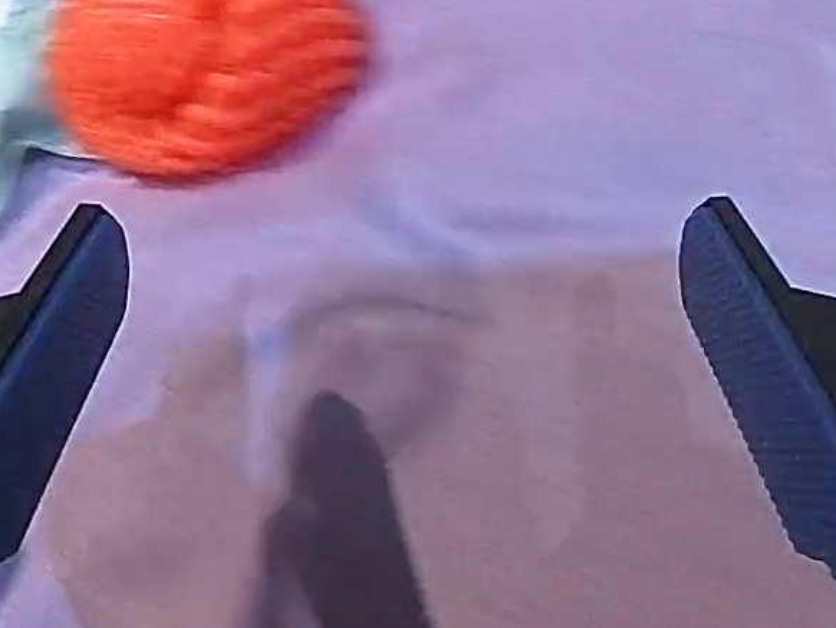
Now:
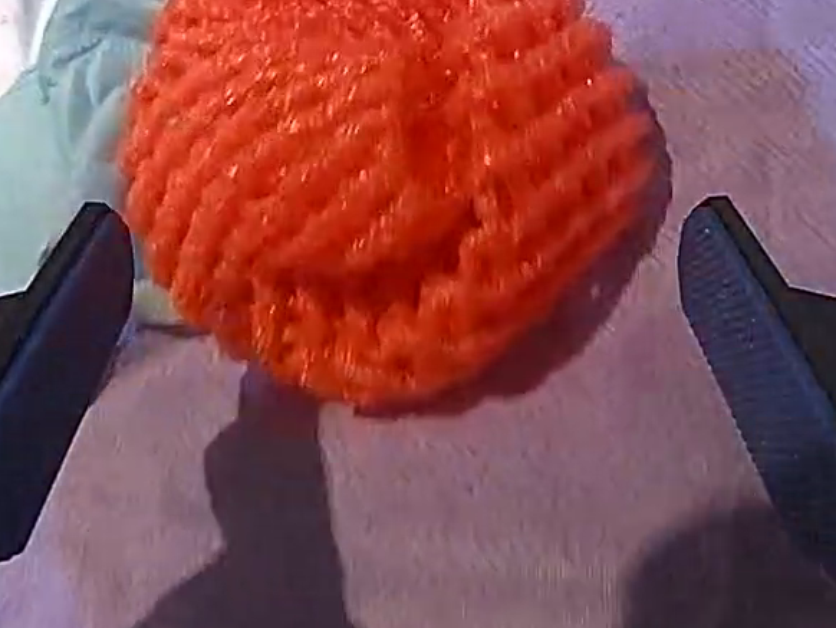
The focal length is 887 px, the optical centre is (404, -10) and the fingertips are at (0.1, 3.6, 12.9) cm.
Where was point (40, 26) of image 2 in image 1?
[2, 4]
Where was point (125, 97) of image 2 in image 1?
[53, 31]
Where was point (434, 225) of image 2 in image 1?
[215, 72]
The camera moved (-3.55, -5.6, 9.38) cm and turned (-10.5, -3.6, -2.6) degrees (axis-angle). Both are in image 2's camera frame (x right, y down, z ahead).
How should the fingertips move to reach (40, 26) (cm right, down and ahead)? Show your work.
Same point in image 1: (2, 4)
Lens distortion: large, but it mostly cancels out here
Without the rotation = (2, 4) rotated by (10.5, 3.6, 2.6) degrees = (65, -175)
Shift in y = -175 - 26 = -201 px
Pixels from centre = -175 - (-10) = -165 px
Depth = (focal length × move down - pixels from centre × move ahead) / shift = (887 × (-5.6) - (-165) × 9.38) / (-201) = (-4967.2 - (-1547.7)) / (-201) = -3419.5 / (-201) = 17.0 cm
Right of the camera ≈ -7.4 cm
Down from the camera ≈ 0.7 cm
Offset = (right, down, depth) - fingertips = (-7.4, 0.7, 17.0) - (0.1, 3.6, 12.9) = (-7.5, -2.9, 4.1) cm
Between the fingers? no
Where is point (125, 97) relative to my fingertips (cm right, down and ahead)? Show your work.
Same point in image 1: (53, 31)
Lens distortion: large, but it mostly cancels out here
Without the rotation = (53, 31) rotated by (10.5, 3.6, 2.6) degrees = (115, -146)
Shift in y = -146 - 97 = -243 px
Pixels from centre = -146 - (-10) = -136 px
Depth = (focal length × move down - pixels from centre × move ahead) / shift = (887 × (-5.6) - (-136) × 9.38) / (-243) = (-4967.2 - (-1275.68)) / (-243) = -3691.52 / (-243) = 15.2 cm
Right of the camera ≈ -5.0 cm
Down from the camera ≈ 1.9 cm
Offset = (right, down, depth) - fingertips = (-5.0, 1.9, 15.2) - (0.1, 3.6, 12.9) = (-5.1, -1.7, 2.3) cm
Between the fingers? no
